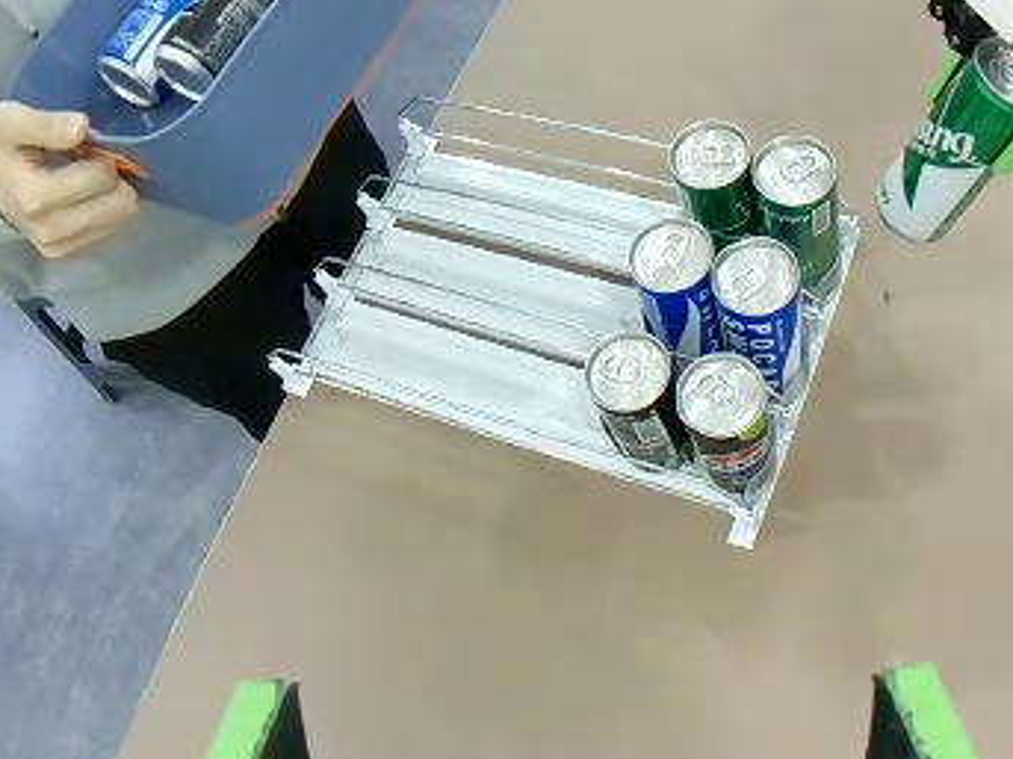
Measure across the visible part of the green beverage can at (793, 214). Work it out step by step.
Actual size ~ 4.8 cm
Edges: (760, 214), (837, 214)
Size in the image = 837 - 760 = 77 px
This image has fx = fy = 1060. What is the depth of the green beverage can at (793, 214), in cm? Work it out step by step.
Distance from the camera = focal length * actual size / size in the image = 1060 * 4.8 / 77 = 66.1 cm
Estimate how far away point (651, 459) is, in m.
0.670
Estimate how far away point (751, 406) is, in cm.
59.2
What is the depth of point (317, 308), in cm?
97.0
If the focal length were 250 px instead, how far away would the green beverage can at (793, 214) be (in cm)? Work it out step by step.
Distance from the camera = focal length * actual size / size in the image = 250 * 4.8 / 77 = 15.6 cm
